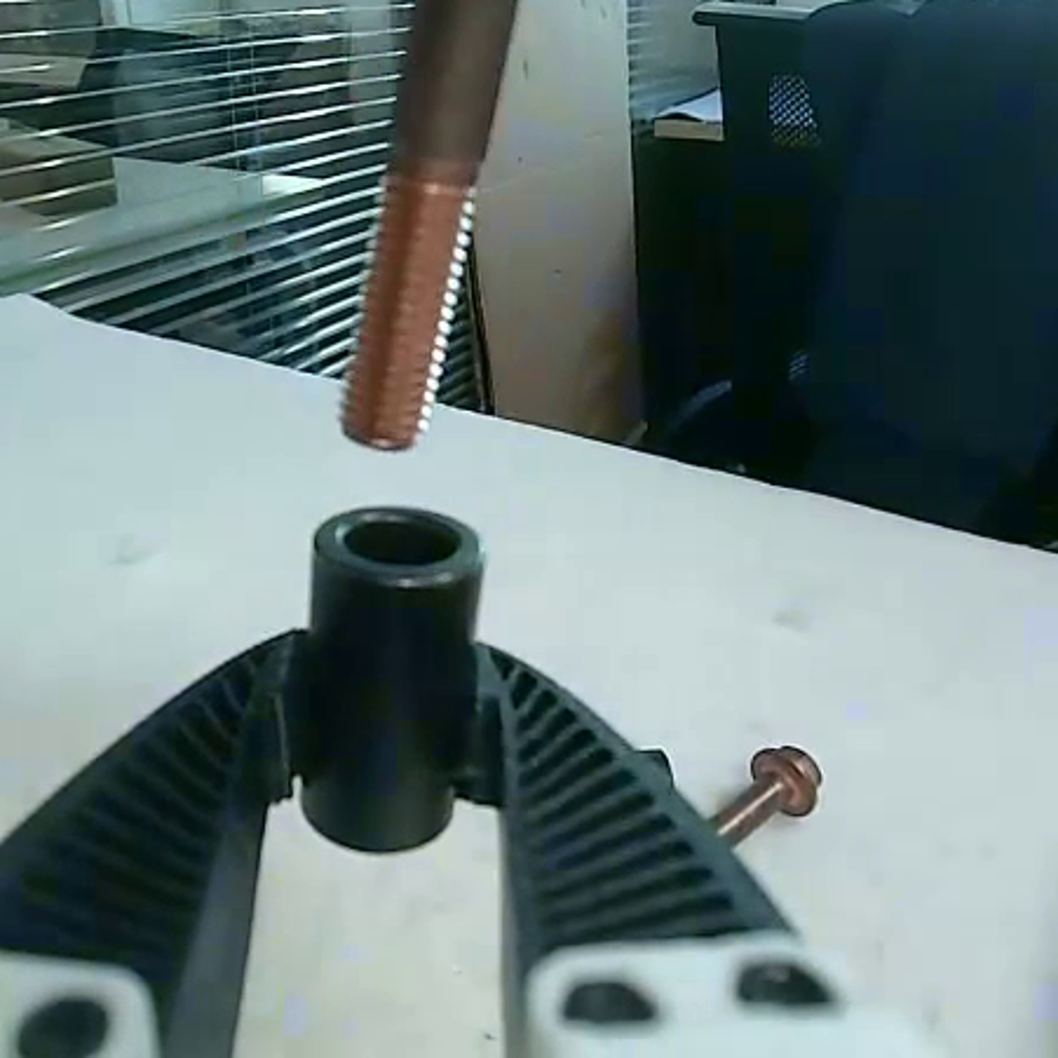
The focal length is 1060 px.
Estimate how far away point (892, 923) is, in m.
0.281
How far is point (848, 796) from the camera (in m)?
0.322
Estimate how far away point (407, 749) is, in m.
0.125
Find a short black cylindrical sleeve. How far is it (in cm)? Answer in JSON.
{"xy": [392, 672], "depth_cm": 12.1}
